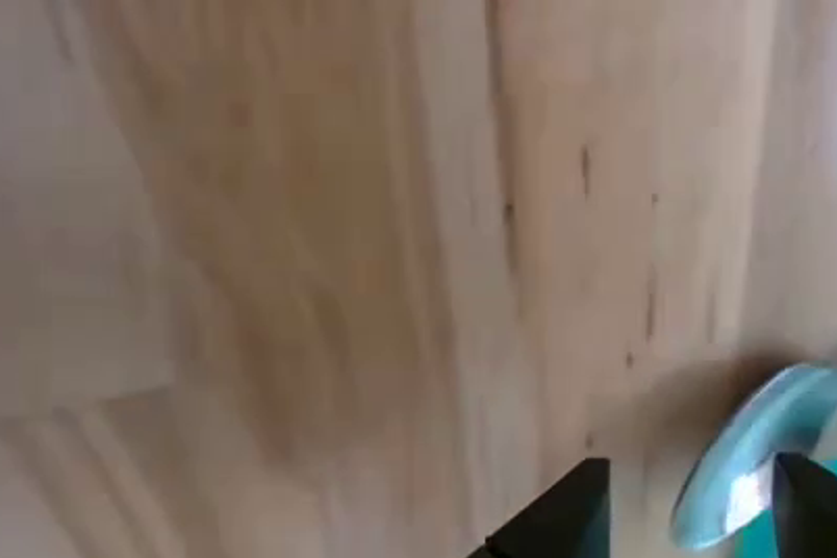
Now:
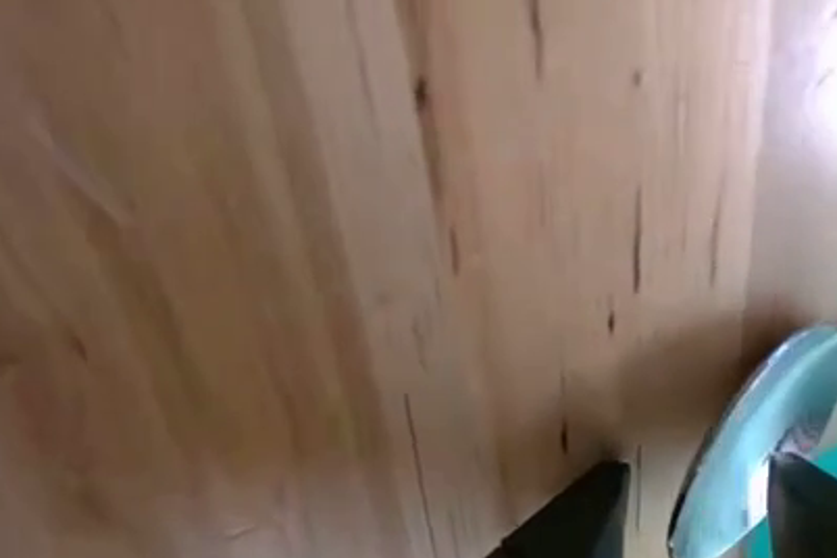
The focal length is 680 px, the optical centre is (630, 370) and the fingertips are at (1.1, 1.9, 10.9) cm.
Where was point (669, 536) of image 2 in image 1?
[671, 523]
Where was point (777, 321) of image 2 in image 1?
[767, 359]
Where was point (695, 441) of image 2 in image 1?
[696, 451]
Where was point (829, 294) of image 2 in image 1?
[814, 336]
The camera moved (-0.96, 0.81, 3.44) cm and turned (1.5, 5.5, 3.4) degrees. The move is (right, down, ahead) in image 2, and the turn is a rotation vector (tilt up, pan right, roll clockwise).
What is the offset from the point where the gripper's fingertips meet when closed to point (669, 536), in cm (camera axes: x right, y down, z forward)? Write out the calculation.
Same point in image 1: (671, 523)
Lens distortion: small
With the camera's turn undone = (671, 523) rotated by (-1.5, -5.5, -3.4) degrees = (615, 541)
Disparity in x = 615 − 669 = -54 px
Pixels from centre = 615 − 630 = -15 px
Depth = (focal length × move right − pixels from centre × move ahead) / disparity = (680 × (-0.96) − (-15) × 3.44) / (-54) = (-652.8 − (-51.6)) / (-54) = -601.2 / (-54) = 11.1 cm
Right of the camera = (x − centre x) × depth / focal length = (669 − 630) × 11.1 / 680 = 0.6 cm
Down from the camera = (y − centre y) × depth / focal length = (536 − 370) × 11.1 / 680 = 2.7 cm
From the fingertips = (right, down, depth) − fingertips = (0.6, 2.7, 11.1) − (1.1, 1.9, 10.9) = (-0.5, 0.8, 0.2) cm
Between the fingers? yes
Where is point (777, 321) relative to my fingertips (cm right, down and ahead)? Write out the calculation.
Same point in image 1: (767, 359)
Lens distortion: small
With the camera's turn undone = (767, 359) rotated by (-1.5, -5.5, -3.4) degrees = (700, 371)
Disparity in x = 700 − 777 = -77 px
Pixels from centre = 700 − 630 = 70 px
Depth = (focal length × move right − pixels from centre × move ahead) / disparity = (680 × (-0.96) − 70 × 3.44) / (-77) = (-652.8 − 240.8) / (-77) = -893.6 / (-77) = 11.6 cm
Right of the camera = (x − centre x) × depth / focal length = (777 − 630) × 11.6 / 680 = 2.5 cm
Down from the camera = (y − centre y) × depth / focal length = (321 − 370) × 11.6 / 680 = -0.8 cm
From the fingertips = (right, down, depth) − fingertips = (2.5, -0.8, 11.6) − (1.1, 1.9, 10.9) = (1.4, -2.7, 0.7) cm
Between the fingers? no
